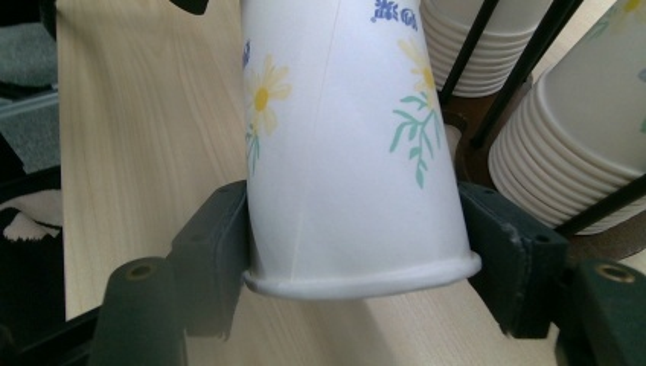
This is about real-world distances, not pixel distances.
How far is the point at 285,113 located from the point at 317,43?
15 millimetres

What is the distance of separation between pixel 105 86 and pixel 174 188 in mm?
108

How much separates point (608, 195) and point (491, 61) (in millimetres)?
98

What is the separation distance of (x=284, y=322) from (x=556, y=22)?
0.17 m

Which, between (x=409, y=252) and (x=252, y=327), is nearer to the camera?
(x=409, y=252)

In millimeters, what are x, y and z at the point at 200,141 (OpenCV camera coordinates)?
(-76, -26, 207)

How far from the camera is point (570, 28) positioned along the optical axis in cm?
28.4

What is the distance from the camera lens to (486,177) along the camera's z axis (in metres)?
0.18

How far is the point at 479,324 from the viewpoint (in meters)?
0.15

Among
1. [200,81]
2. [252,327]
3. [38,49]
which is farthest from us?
[38,49]

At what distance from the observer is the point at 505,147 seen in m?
0.17

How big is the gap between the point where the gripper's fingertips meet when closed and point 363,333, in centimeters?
7.3

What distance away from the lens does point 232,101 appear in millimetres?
226

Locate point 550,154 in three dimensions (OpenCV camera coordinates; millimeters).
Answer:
(99, -12, 143)

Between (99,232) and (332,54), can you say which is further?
(99,232)

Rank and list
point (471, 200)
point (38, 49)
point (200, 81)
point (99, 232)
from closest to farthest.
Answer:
point (471, 200)
point (99, 232)
point (200, 81)
point (38, 49)

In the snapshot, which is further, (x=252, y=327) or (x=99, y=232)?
(x=99, y=232)

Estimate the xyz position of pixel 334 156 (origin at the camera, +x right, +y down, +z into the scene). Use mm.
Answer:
(2, -5, 60)

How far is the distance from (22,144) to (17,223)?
95.1 cm

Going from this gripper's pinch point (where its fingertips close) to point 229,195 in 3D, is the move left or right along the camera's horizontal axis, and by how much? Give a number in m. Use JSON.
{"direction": "left", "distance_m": 0.031}

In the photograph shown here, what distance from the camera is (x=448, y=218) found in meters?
0.06

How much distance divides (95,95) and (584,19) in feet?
1.32

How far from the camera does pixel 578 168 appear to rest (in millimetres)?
135

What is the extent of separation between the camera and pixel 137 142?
0.20 metres

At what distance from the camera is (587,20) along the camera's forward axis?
29.0 centimetres

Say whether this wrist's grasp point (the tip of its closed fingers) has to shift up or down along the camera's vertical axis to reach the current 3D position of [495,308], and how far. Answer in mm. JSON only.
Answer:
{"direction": "down", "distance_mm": 20}

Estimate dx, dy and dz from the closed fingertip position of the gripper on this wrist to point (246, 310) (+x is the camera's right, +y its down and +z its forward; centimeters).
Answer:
(-4.4, 5.3, 4.1)
